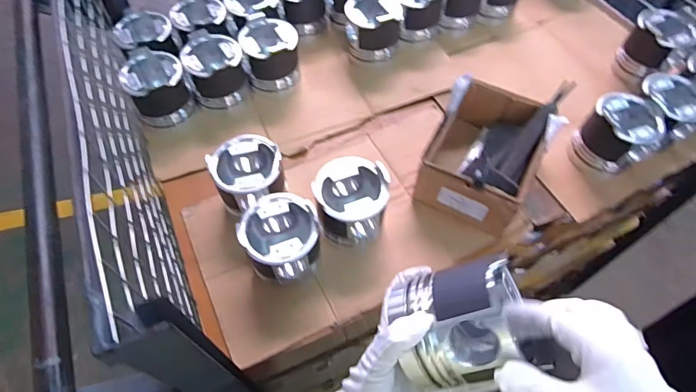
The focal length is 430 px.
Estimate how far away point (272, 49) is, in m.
0.718
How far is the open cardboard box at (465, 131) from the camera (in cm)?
63.6
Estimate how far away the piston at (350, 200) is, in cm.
59.9
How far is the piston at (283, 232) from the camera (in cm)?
57.2
